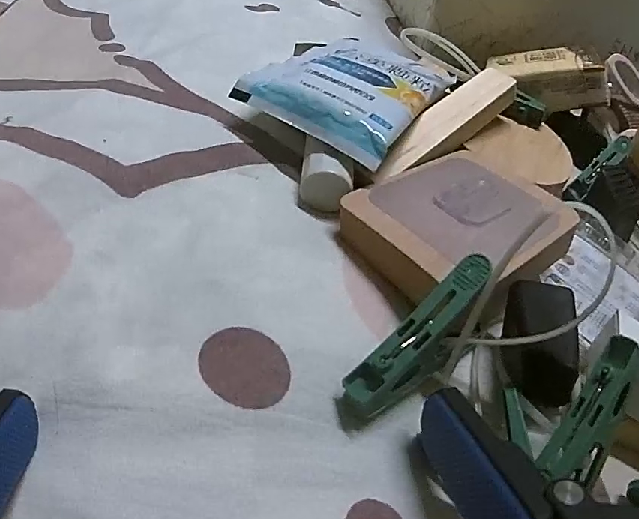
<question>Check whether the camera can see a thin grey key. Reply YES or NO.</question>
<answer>NO.</answer>
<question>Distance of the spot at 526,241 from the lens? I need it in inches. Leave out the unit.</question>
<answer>5.6</answer>
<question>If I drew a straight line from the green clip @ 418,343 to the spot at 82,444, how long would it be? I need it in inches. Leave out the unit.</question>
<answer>3.4</answer>
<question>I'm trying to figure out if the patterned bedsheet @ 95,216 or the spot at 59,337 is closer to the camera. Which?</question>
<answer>spot at 59,337</answer>
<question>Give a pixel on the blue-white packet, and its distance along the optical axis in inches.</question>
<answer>343,92, 6.8 inches</answer>
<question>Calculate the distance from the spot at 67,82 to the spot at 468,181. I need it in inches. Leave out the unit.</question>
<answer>7.0</answer>
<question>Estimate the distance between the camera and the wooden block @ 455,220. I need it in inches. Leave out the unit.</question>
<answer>5.8</answer>
